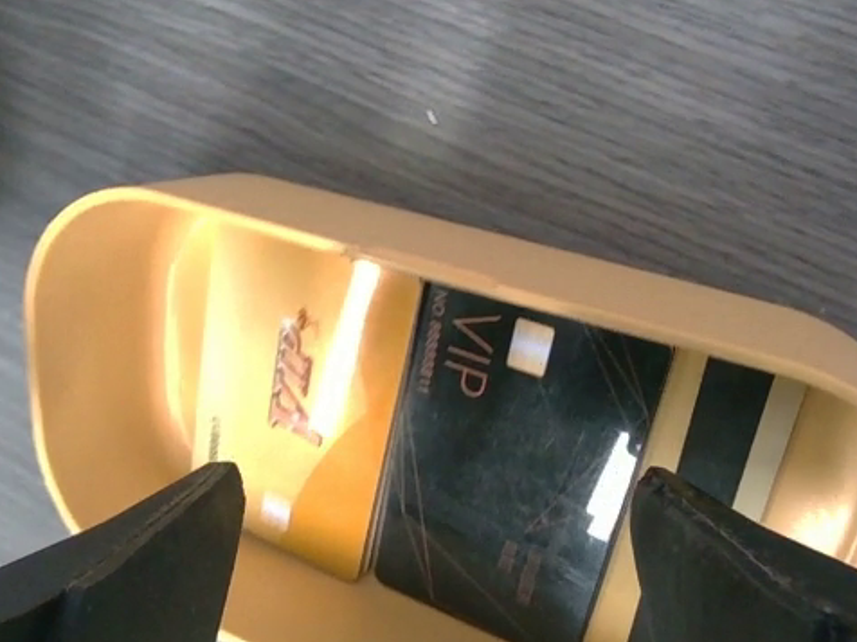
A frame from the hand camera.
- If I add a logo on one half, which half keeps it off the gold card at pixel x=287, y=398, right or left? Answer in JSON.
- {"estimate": "right"}
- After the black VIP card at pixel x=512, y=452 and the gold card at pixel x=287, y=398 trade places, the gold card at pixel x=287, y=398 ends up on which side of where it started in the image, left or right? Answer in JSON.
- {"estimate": "right"}
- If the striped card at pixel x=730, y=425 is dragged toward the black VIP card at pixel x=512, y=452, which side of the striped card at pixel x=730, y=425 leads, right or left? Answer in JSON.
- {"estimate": "left"}
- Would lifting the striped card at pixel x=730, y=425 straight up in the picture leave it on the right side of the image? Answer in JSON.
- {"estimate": "yes"}
